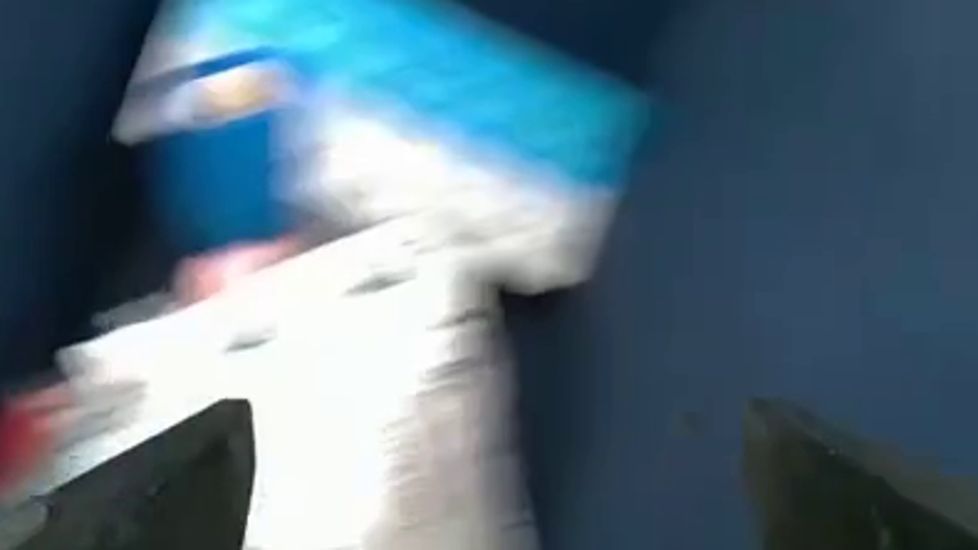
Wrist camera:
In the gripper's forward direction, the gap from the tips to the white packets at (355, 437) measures 104 mm.
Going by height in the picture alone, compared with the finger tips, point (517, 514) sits lower.
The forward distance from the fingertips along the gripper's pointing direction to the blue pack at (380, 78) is 236 mm.
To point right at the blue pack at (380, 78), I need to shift 32 mm to the left and 28 mm up.
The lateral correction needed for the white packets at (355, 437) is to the left.
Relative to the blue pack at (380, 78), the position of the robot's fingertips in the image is lower.
